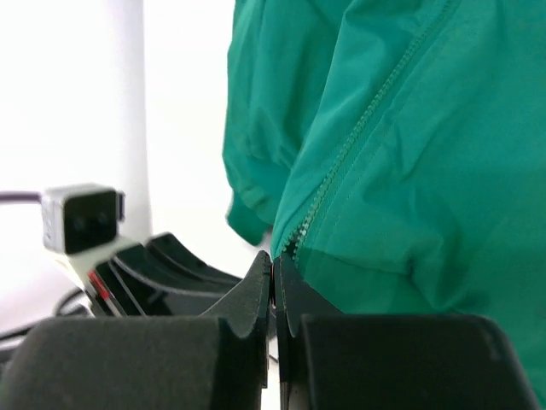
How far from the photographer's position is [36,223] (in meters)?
0.67

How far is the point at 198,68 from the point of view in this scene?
50.2 centimetres

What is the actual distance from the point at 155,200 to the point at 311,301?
0.64 metres

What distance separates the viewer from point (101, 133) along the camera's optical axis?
719mm

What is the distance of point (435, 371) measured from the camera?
32 millimetres

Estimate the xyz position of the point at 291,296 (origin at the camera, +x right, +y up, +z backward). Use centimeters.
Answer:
(0.5, -2.6, -9.4)

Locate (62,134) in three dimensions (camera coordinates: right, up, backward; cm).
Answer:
(-42.1, 13.8, -67.8)

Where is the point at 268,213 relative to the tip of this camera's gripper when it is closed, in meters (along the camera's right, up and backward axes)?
(-0.003, 0.014, -0.165)

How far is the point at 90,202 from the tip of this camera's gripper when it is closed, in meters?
0.15

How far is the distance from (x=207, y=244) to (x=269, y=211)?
8.29 inches

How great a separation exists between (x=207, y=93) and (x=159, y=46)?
230mm

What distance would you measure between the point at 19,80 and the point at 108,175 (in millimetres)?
228

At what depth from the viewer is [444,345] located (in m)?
0.03

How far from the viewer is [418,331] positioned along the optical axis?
35mm

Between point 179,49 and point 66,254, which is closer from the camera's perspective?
point 66,254

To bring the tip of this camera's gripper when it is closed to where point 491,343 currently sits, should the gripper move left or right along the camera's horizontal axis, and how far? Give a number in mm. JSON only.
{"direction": "right", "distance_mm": 24}

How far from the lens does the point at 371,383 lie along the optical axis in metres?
0.03

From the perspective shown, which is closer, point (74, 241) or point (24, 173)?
point (74, 241)

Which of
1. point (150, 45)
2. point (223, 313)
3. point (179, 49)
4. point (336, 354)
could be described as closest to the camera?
point (336, 354)

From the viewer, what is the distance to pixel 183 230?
56.4 centimetres

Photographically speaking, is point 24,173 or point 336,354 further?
point 24,173

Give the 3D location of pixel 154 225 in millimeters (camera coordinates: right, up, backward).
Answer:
(-240, -43, -688)

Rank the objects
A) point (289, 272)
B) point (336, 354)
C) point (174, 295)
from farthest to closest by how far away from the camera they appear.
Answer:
point (174, 295) > point (289, 272) > point (336, 354)

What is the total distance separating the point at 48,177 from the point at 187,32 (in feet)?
1.32

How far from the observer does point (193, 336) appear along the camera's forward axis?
3.5cm

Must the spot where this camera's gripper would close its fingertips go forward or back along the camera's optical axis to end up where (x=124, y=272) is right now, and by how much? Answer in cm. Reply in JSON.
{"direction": "forward", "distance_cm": 6.9}

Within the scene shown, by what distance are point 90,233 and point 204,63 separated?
1.111 feet
